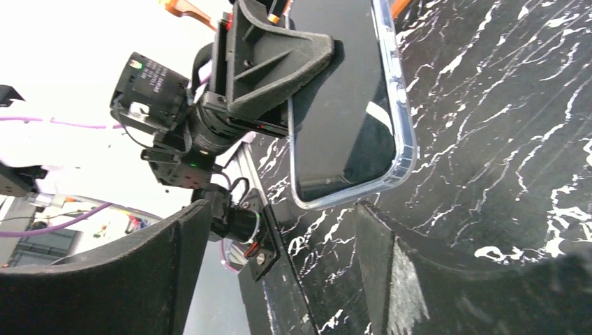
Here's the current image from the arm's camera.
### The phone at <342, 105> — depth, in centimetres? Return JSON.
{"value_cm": 14.6}

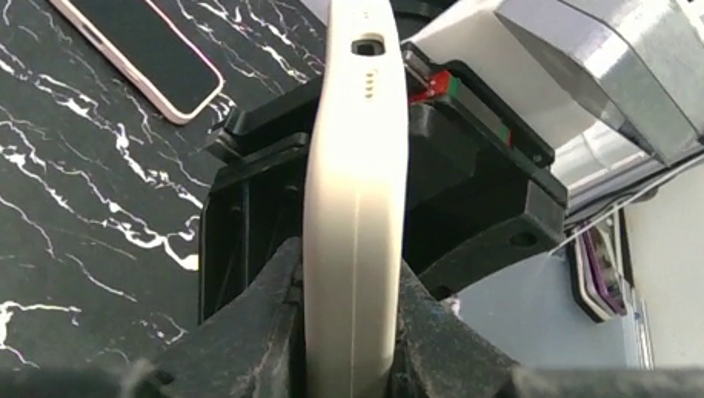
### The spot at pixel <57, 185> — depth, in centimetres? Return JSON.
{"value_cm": 43.5}

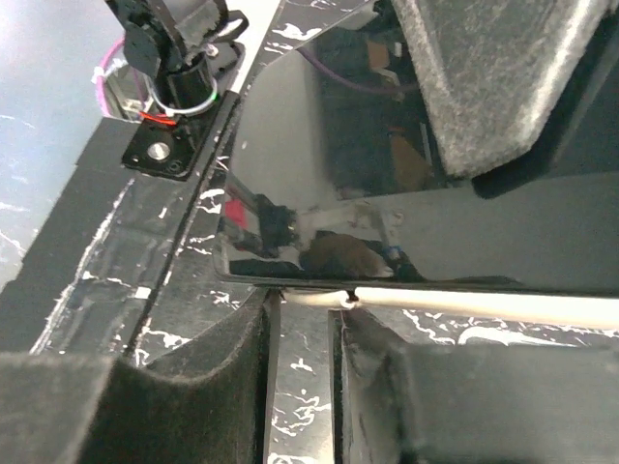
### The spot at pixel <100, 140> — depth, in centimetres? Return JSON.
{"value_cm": 43.4}

